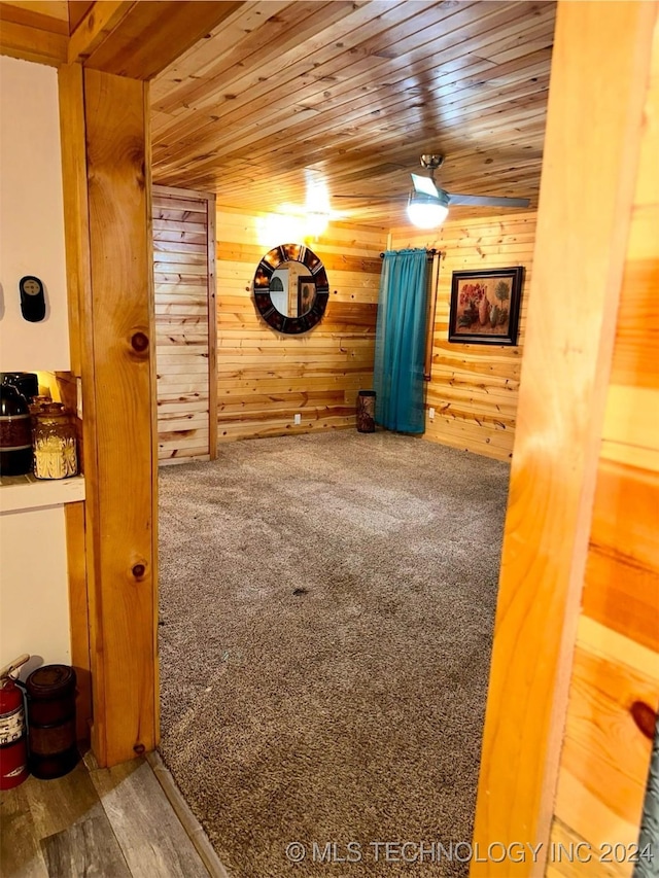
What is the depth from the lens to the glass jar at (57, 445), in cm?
172.1
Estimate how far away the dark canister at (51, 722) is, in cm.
174.0
